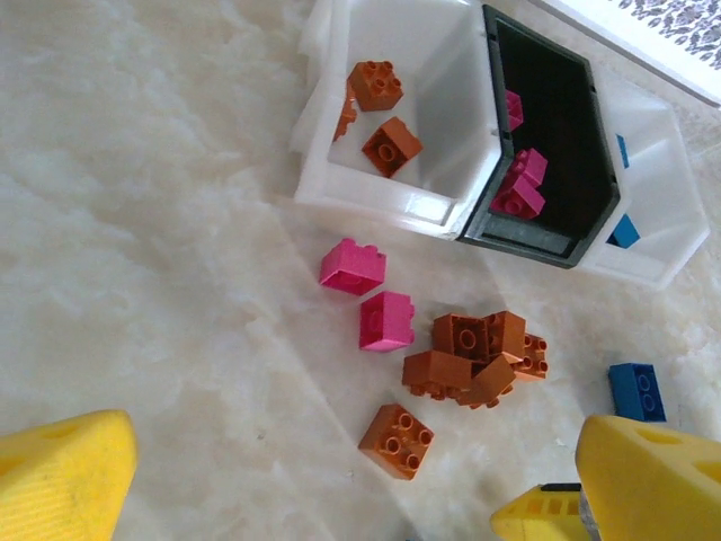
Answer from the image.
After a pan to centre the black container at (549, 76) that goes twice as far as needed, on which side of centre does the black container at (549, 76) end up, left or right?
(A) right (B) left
B
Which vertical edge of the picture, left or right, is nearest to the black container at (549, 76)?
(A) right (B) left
A
